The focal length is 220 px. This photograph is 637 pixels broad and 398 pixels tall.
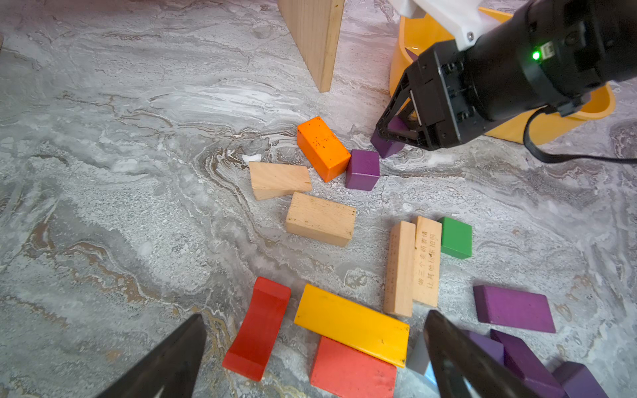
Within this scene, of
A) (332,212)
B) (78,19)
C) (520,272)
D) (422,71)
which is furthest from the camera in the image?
(78,19)

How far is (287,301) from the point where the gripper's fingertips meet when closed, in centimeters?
8.2

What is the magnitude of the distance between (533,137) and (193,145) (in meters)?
0.41

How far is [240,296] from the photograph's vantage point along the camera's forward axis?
0.19 metres

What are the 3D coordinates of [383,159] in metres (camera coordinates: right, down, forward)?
(0.081, -0.041, 0.267)

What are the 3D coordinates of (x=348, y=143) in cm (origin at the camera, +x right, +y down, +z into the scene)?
(4.0, -6.0, 27.3)

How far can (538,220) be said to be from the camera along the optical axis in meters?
0.25

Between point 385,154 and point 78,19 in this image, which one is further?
point 78,19

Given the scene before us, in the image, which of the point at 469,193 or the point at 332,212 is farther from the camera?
the point at 469,193

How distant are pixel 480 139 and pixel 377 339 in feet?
0.89

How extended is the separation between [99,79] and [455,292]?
1.526 feet

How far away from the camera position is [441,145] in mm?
171

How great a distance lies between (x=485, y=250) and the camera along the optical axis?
0.758 feet

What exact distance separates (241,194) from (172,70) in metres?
0.20

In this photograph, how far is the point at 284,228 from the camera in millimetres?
222

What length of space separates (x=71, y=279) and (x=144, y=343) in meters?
0.08

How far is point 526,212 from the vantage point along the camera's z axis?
0.25 m

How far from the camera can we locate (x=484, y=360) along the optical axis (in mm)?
66

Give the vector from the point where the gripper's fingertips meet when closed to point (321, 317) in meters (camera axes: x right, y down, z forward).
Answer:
(0.005, 0.041, 0.083)

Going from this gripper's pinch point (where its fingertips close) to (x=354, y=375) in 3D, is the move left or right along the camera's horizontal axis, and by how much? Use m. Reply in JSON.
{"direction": "right", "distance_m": 0.028}

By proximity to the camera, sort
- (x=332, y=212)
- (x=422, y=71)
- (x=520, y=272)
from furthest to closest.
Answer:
(x=520, y=272)
(x=332, y=212)
(x=422, y=71)

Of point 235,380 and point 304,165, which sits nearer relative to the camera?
point 235,380

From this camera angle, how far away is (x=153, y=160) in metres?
0.24

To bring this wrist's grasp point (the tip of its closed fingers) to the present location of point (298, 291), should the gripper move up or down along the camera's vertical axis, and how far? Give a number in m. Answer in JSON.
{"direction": "down", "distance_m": 0.029}

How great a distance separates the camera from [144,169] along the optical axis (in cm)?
23.4

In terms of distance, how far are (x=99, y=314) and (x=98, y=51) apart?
319mm

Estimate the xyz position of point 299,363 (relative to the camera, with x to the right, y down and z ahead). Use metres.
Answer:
(-0.013, 0.125, 0.177)
